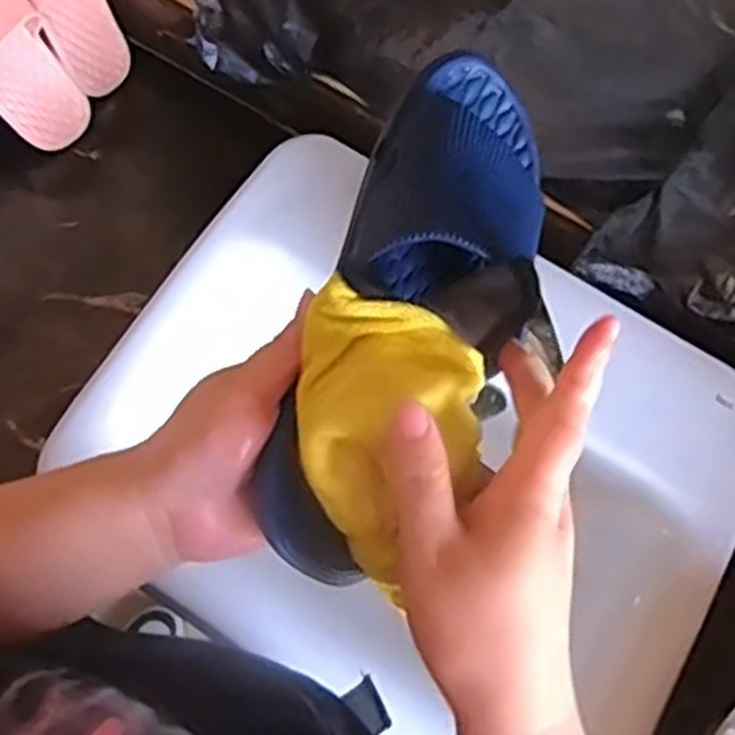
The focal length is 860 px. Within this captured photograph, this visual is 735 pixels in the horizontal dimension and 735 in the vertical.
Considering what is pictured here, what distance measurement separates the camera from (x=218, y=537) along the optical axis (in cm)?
40.4

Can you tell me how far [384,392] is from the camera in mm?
357

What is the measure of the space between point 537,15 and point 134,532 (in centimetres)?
39.9

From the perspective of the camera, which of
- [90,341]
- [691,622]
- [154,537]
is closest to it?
[154,537]

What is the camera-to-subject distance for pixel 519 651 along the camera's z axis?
324 mm

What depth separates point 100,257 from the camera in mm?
905

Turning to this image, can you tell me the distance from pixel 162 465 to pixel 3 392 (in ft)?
1.76

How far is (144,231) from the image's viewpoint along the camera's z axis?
910 millimetres

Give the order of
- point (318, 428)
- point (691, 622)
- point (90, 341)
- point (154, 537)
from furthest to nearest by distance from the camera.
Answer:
point (90, 341)
point (691, 622)
point (154, 537)
point (318, 428)

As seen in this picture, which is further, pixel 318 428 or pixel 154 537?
pixel 154 537

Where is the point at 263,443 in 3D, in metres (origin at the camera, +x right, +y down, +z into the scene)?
(-0.047, 0.032, 0.389)

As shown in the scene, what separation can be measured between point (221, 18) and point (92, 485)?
1.852 ft

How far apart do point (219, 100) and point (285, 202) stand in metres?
0.18

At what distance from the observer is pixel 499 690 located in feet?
1.06

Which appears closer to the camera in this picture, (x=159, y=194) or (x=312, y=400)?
(x=312, y=400)

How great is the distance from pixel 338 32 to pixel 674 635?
1.900 feet

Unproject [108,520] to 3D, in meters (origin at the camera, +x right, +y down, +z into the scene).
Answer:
(-0.117, 0.067, 0.389)

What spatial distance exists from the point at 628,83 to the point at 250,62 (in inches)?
15.62

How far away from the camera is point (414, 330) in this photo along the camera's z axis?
375mm

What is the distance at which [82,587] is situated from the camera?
39.0cm

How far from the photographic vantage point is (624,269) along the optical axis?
830mm

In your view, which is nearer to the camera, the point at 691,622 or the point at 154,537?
the point at 154,537

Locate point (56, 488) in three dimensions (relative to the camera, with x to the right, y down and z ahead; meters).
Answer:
(-0.143, 0.054, 0.395)
